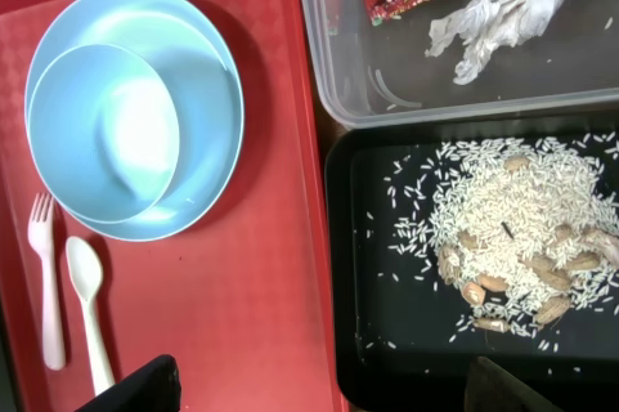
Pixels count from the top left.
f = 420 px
How far ahead, along the approach direction, is the light blue bowl seen at column 103, row 126 from the gripper fingers in centimeters? Tell me briefly.
Answer: Close to 25.8 cm.
Tool tip moves 10 cm along its heading. Still short of the red tray seen at column 215, row 299 afterwards?
Answer: yes
For alignment with the light blue bowl seen at column 103, row 126, what lateral step should the arm take in centimeters? Tell me briefly.
Answer: Estimate: 17.4 cm left.
Tool frame: the light blue bowl seen at column 103, row 126's up/down offset from the tool axis in centimeters? Tell me briefly.
Answer: Nudge it 0.4 cm up.
What lateral offset do the fingertips have to make up to be aligned with the red tray seen at column 215, row 299 in centimeters? Tell me briefly.
Answer: Just about 8.6 cm left.
